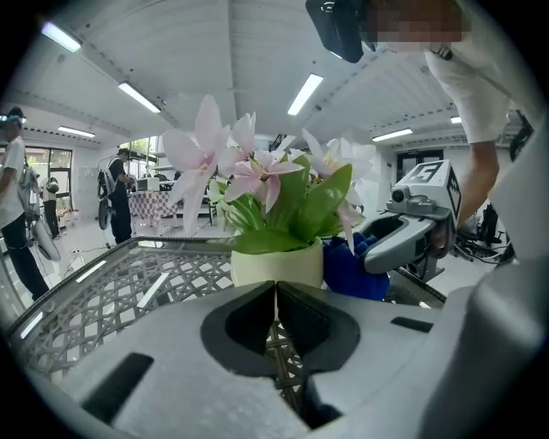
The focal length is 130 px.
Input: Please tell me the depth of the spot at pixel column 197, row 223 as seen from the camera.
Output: Around 270.1 cm.
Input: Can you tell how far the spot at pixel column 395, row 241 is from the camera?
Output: Around 10.2 cm.
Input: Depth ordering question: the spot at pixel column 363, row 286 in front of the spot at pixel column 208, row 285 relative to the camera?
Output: Yep.
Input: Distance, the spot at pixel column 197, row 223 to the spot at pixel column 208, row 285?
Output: Around 302.4 cm.
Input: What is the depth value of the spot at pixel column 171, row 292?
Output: Around 14.2 cm.
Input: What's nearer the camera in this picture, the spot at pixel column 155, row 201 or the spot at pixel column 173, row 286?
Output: The spot at pixel column 173, row 286.
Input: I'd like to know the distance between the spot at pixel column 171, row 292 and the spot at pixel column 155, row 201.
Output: Around 239.6 cm.
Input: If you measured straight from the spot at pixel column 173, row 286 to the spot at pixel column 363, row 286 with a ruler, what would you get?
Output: Around 25.3 cm.
